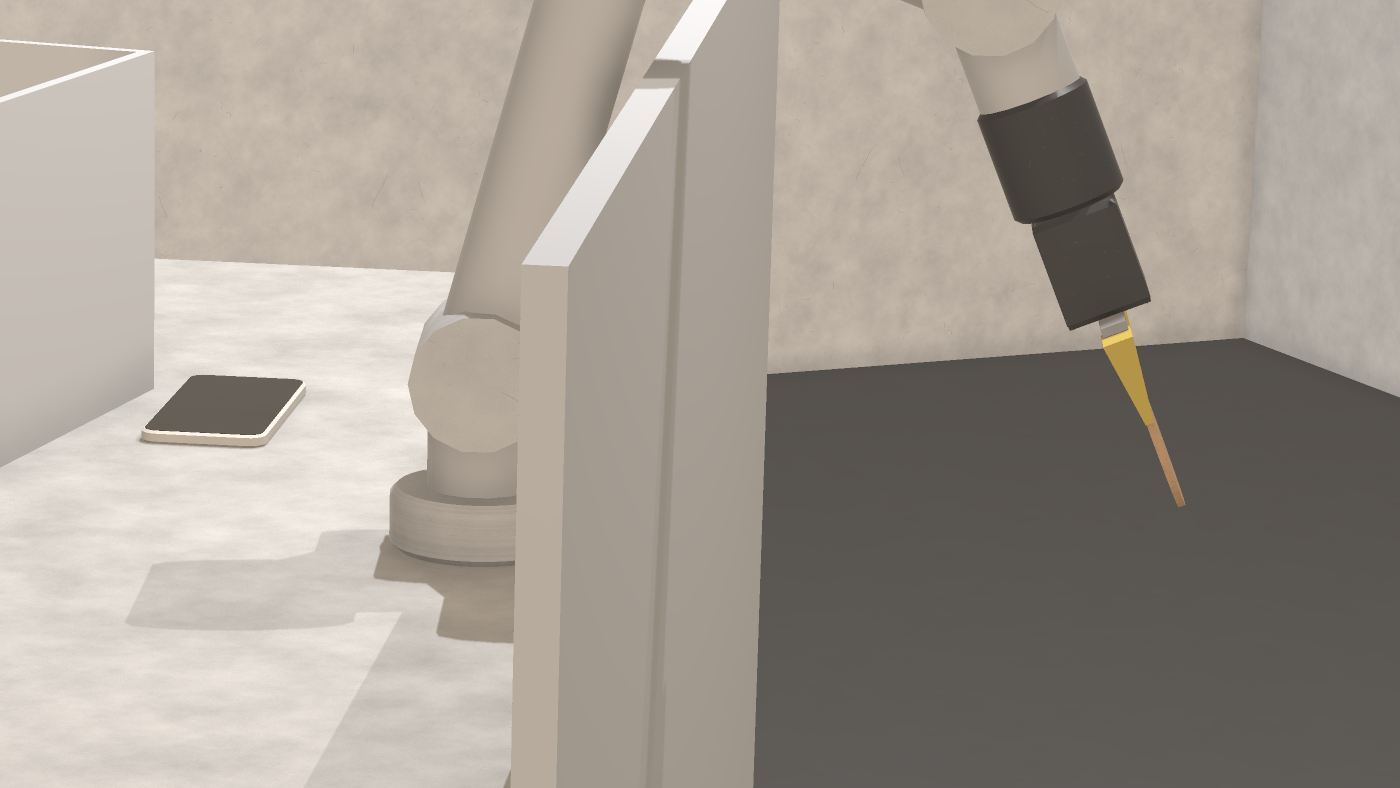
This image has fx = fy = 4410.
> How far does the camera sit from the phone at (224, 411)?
2.76 metres.
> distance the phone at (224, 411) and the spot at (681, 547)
0.37 metres.
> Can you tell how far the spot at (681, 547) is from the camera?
2.54 metres.
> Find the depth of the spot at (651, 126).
2.22 metres.
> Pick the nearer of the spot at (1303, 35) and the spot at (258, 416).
The spot at (258, 416).
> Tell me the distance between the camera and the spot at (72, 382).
2.72 metres.
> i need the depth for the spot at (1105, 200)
2.42 metres.
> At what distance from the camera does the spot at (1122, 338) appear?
2.39 metres.
